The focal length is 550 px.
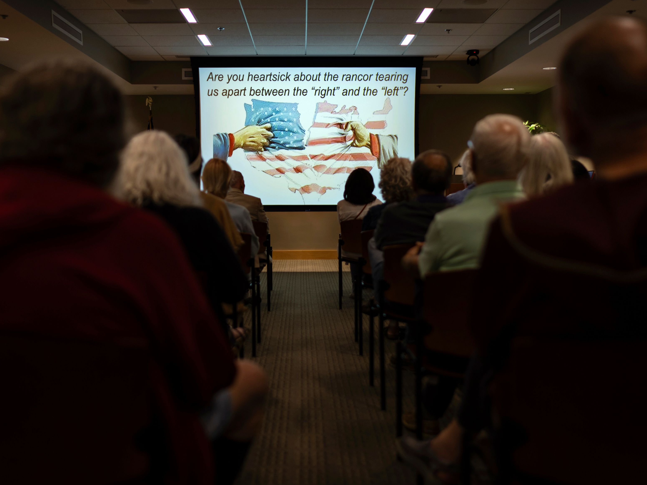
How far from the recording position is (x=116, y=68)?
743 centimetres

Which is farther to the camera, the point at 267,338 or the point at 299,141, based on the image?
the point at 299,141

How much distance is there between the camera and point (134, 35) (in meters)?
6.68

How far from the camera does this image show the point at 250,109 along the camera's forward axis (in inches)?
304

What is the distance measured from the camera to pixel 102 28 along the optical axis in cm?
639

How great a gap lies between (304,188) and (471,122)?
3285mm

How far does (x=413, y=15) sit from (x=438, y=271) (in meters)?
5.07

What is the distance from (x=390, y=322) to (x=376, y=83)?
4736 millimetres

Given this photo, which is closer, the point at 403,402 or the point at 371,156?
the point at 403,402

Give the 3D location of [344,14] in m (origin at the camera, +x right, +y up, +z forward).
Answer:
(0.22, 2.46, 5.96)

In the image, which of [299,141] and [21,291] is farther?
[299,141]

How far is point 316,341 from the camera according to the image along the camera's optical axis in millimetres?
3909

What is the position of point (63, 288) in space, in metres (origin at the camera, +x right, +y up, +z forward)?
(-0.35, -0.06, 0.74)

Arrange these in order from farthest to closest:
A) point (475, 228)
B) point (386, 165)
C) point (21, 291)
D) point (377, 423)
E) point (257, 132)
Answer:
point (257, 132), point (386, 165), point (377, 423), point (475, 228), point (21, 291)

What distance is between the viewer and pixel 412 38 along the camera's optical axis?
6.96 meters

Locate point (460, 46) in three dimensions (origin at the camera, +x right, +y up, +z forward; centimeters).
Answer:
(183, 263, 747)

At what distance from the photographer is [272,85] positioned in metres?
7.74

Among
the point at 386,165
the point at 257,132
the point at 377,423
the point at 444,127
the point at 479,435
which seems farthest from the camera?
the point at 444,127

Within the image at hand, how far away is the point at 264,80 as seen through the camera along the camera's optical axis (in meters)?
7.73

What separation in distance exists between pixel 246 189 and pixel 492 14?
389cm

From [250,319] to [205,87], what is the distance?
14.3 ft

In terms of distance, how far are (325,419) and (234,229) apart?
104 centimetres

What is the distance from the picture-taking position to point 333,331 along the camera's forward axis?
4194 mm
